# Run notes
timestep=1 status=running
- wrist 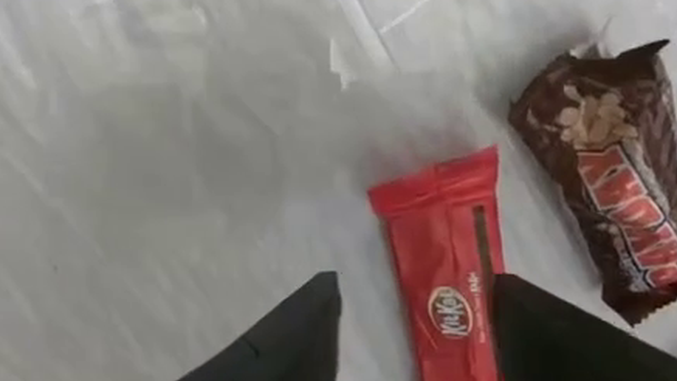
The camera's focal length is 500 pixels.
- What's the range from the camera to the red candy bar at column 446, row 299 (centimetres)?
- It's 15.4 centimetres away.
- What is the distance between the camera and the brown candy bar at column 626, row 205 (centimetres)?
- Depth: 14.3 centimetres.
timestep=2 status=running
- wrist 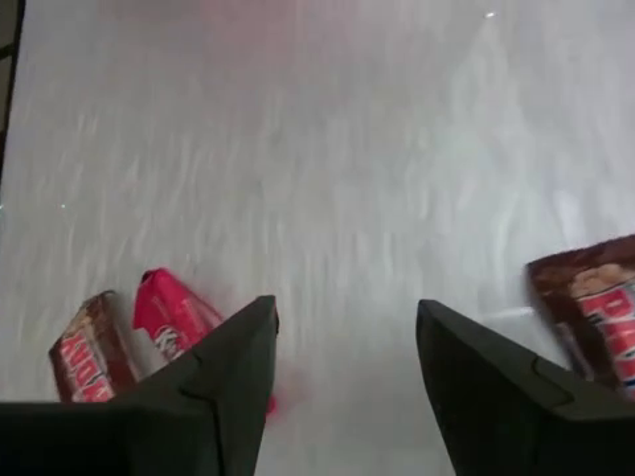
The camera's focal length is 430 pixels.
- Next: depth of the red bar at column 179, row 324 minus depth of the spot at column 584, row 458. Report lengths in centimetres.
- Looks like 13.0 centimetres.
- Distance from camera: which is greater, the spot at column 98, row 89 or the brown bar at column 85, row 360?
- The spot at column 98, row 89 lies farther out.
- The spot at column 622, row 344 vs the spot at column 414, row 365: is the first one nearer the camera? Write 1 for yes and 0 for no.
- 1
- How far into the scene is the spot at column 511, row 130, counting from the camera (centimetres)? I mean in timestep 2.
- It's 17.5 centimetres away.
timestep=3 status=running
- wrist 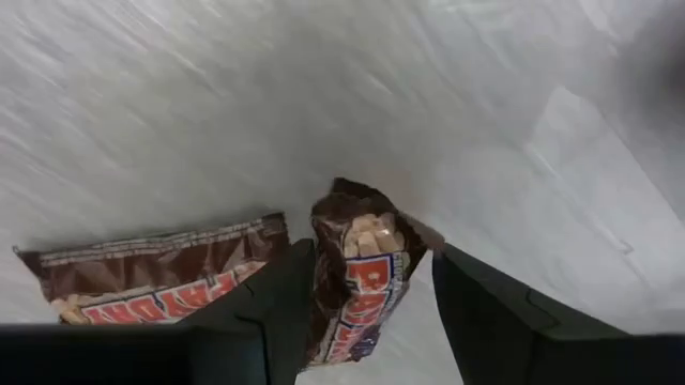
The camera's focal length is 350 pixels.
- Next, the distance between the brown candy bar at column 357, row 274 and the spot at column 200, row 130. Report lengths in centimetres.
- roughly 6.3 centimetres
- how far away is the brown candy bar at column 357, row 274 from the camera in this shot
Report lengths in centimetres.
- That's 9.6 centimetres.
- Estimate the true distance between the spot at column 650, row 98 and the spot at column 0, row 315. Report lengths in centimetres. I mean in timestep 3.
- I get 25.5 centimetres.
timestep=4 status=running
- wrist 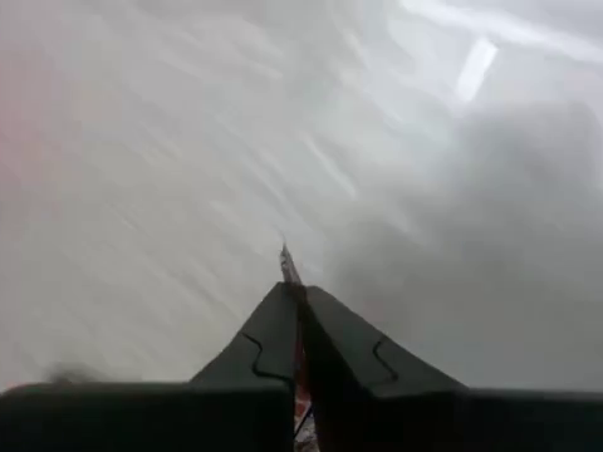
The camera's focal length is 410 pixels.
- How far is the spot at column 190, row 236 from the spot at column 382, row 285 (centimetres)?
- Roughly 8.3 centimetres in a straight line.
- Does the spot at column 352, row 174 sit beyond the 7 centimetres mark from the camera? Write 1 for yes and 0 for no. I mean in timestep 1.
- 1
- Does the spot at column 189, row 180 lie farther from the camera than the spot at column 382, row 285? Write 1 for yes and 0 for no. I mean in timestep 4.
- 1
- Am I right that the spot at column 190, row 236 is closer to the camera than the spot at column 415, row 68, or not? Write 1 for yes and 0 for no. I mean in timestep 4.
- 0
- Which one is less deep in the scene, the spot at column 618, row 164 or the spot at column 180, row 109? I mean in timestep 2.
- The spot at column 618, row 164, by the look of it.
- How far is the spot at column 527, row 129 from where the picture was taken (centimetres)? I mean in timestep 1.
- Its depth is about 14.8 centimetres.
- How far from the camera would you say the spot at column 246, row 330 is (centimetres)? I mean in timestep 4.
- Depth: 7.5 centimetres.
